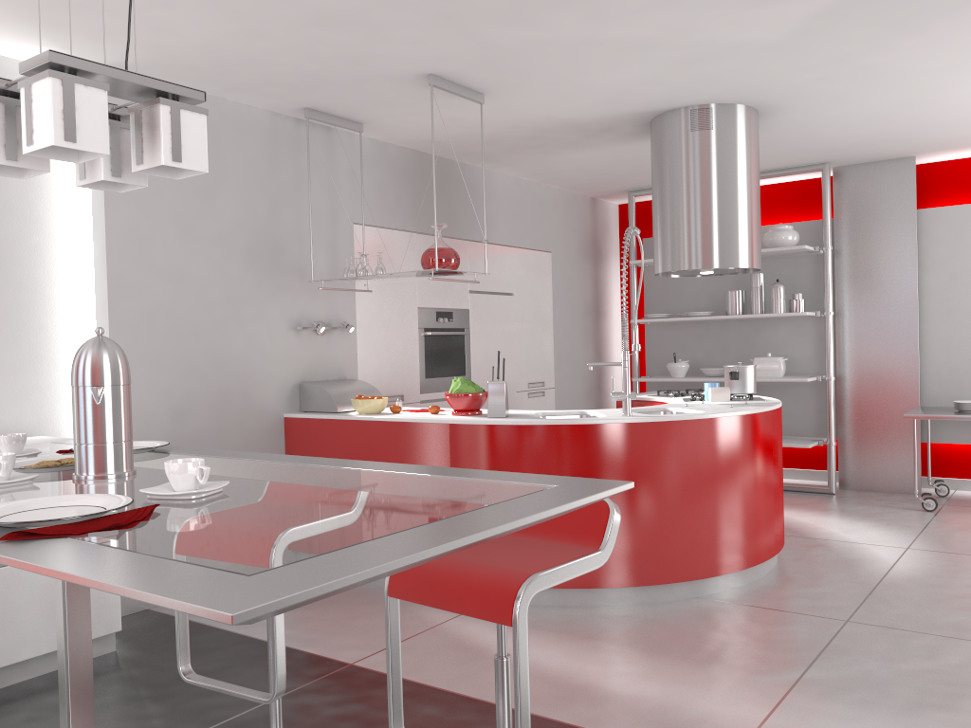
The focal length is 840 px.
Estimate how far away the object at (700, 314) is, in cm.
706.6
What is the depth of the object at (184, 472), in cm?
137.0
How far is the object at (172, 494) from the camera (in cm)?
137.7
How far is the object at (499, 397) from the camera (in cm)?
418.6
